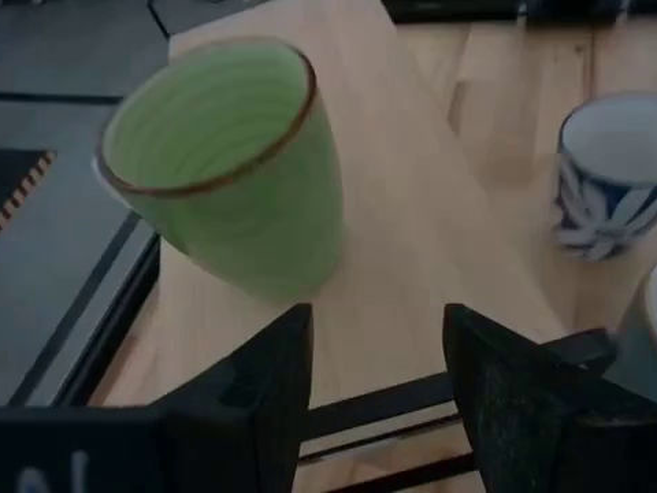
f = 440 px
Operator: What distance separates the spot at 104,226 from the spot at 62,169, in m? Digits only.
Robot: 0.501
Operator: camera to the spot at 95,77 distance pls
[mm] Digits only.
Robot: 2409
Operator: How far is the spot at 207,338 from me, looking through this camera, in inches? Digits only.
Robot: 8.6
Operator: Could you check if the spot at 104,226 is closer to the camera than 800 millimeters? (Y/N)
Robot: N
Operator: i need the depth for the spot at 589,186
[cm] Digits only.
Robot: 28.1
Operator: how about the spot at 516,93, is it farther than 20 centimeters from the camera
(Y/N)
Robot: Y
